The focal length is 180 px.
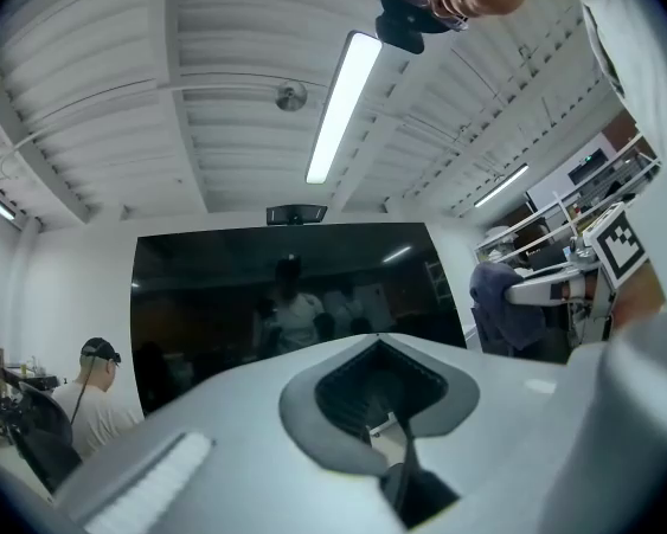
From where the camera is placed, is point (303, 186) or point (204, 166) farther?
point (303, 186)

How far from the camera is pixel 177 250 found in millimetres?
483

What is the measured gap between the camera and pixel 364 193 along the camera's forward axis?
2.561 meters

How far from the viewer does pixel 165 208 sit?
1.718 meters

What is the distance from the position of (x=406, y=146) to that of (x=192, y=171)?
2506mm

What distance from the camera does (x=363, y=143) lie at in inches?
68.04

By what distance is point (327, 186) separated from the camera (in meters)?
2.321

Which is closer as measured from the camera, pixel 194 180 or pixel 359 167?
pixel 194 180

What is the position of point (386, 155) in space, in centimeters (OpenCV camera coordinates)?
(69.6, -141.8, 200.4)

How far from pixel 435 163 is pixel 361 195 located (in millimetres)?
1249

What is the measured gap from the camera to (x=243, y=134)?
135.5cm

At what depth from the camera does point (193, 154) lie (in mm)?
1302

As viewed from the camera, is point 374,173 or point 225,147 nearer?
point 225,147

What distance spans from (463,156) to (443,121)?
2.551 feet

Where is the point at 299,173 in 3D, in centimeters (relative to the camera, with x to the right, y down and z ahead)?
(-41.9, -114.9, 199.9)

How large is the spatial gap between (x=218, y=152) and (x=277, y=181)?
0.773 m

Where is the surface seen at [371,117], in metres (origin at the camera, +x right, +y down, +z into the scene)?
(0.413, -1.559, 1.507)

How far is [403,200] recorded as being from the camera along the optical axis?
2.976 meters

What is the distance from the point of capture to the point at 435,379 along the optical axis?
0.061 m

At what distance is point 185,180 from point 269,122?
1.077 meters

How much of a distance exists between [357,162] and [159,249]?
2118 millimetres
